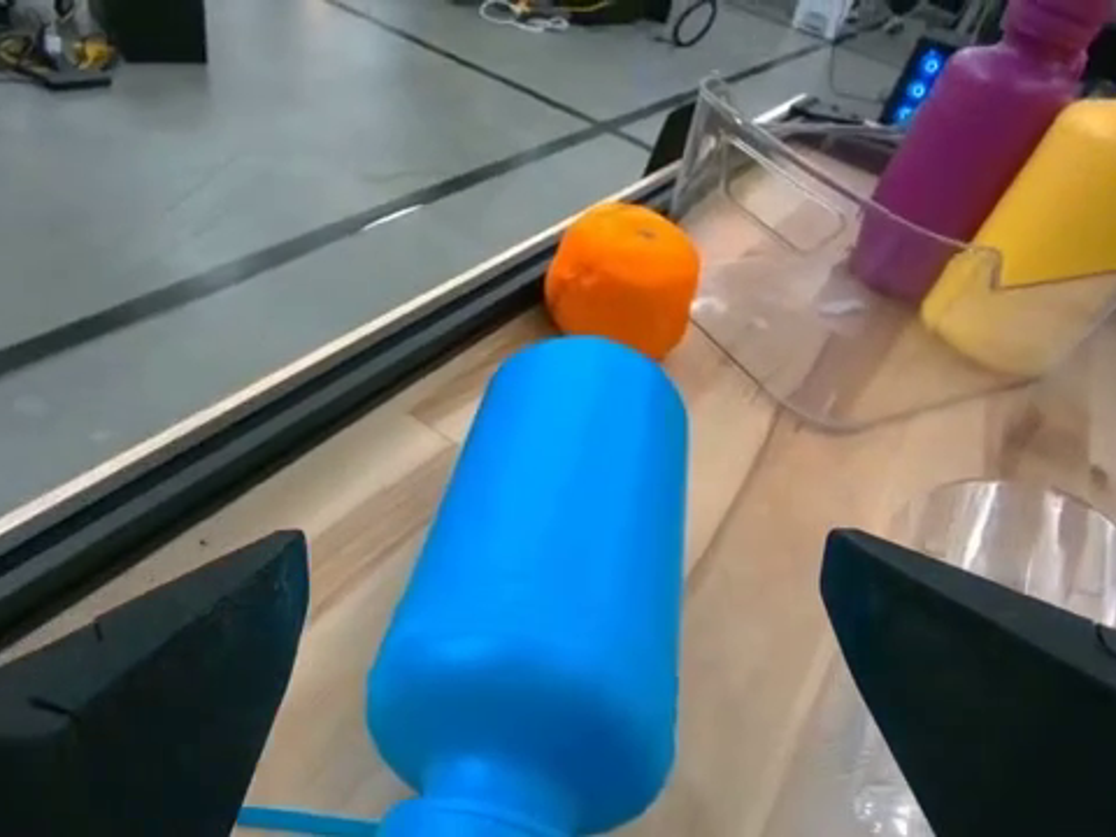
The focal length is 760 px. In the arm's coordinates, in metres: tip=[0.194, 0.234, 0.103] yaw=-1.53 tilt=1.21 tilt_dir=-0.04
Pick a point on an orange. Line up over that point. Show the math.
Orange: pixel (621, 266)
Where the gripper would land: (498, 752)
Error right in the picture ≈ 0.056 m
Error up in the picture ≈ 0.230 m
Picture right, in the arm's axes = (cos(yaw), sin(yaw)) = (cos(-1.53), sin(-1.53)) = (0.041, -0.999)
Picture up, in the arm's axes = (-sin(yaw), cos(yaw)) = (0.999, 0.041)
Move = error right × picture right + error up × picture up = 0.056 × (0.041, -0.999) + 0.230 × (0.999, 0.041) = (0.232, -0.047) m
Goal = tip + move = (0.194, 0.234) + (0.232, -0.047) = (0.426, 0.187) m
Distance to move = √(0.232² + (-0.047)²) = 0.237 m
Lined up before the move (within 0.02 m)? 0.237 ≥ 0.02, so no
